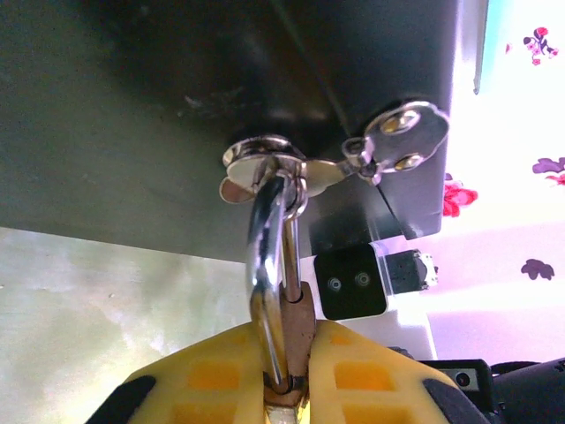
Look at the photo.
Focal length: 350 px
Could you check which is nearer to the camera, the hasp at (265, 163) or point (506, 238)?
The hasp at (265, 163).
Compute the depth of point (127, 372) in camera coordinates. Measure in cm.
12.7 cm.
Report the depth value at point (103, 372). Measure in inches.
4.6 in.
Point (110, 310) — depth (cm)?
12.3 cm.
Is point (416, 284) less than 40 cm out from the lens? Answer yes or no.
Yes.
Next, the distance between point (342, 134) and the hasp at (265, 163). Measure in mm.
13 mm.
